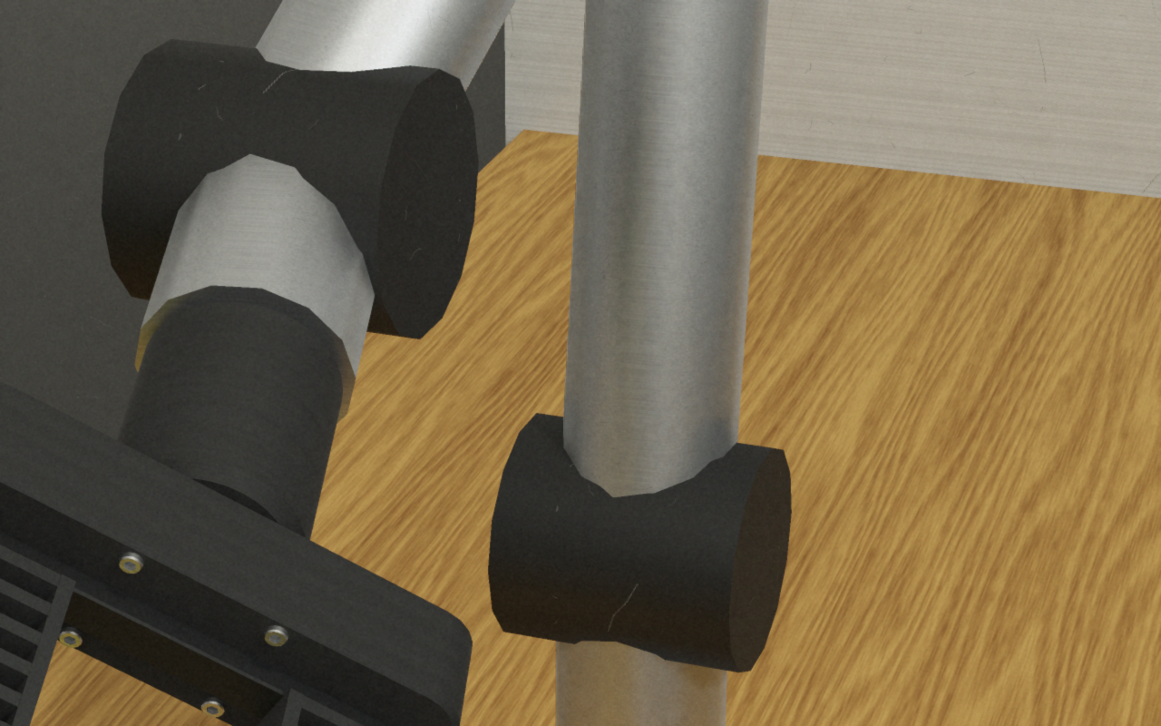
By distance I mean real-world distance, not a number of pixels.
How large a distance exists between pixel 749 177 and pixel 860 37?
2.893 ft

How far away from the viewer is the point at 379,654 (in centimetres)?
59.7

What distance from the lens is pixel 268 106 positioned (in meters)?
0.682

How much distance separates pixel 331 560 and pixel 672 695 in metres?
0.246

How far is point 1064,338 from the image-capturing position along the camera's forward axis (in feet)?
4.769

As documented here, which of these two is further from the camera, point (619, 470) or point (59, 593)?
point (619, 470)

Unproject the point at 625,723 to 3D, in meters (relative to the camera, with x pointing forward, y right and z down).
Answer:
(0.835, 0.013, 0.105)

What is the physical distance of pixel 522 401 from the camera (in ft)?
4.526

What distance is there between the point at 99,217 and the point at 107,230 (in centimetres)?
295.9

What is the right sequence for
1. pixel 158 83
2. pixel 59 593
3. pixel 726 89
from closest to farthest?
pixel 59 593 → pixel 158 83 → pixel 726 89

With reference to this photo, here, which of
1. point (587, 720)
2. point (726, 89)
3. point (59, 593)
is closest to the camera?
point (59, 593)

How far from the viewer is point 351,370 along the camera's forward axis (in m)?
0.654

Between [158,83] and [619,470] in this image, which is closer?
[158,83]

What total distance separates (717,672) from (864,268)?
72.3 centimetres

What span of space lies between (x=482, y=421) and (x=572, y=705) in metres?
0.521

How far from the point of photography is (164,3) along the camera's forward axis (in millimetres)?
4482

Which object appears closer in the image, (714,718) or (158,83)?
(158,83)

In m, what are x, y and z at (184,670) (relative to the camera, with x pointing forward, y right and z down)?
(0.591, -0.082, 0.064)

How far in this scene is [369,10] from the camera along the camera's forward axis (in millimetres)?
694

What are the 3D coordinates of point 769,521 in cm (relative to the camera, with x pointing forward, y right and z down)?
(83.1, 5.5, 4.6)

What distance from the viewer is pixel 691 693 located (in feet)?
2.739

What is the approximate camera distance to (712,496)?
2.639 feet

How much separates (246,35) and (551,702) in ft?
10.843
